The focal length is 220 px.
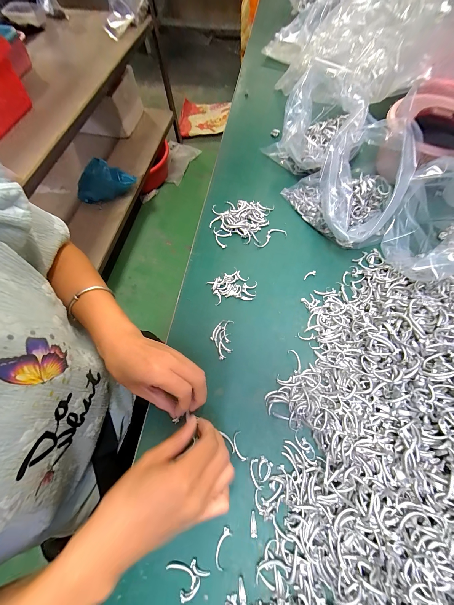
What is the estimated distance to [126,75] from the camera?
3.736ft

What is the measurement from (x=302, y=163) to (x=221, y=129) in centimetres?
138.2

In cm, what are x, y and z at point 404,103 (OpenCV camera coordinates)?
(28.2, -31.6, 34.6)

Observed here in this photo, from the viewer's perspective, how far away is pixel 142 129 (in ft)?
4.32

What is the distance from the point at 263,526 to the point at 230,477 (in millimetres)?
70

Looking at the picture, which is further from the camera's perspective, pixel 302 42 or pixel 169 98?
pixel 169 98

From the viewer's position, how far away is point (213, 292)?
0.32 meters

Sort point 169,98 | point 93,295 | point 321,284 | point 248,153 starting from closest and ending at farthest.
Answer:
point 93,295 → point 321,284 → point 248,153 → point 169,98

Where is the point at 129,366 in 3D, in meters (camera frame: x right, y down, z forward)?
(-0.103, 0.068, 0.231)

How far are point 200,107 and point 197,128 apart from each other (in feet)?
0.75

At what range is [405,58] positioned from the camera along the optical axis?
39.3 cm

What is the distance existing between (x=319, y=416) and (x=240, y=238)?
0.28 meters

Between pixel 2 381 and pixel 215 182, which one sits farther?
pixel 215 182

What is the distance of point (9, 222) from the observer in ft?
0.65

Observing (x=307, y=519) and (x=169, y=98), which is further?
(x=169, y=98)

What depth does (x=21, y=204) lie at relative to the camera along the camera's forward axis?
0.657 ft

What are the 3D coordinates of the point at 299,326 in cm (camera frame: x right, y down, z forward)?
(10.2, 3.4, 30.6)

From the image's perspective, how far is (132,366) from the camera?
230 millimetres

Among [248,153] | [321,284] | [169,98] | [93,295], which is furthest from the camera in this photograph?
[169,98]

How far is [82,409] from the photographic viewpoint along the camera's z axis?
233 mm

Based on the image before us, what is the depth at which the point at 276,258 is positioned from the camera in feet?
1.13

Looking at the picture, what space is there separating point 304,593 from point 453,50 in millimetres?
805

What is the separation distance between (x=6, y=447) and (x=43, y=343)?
73 millimetres
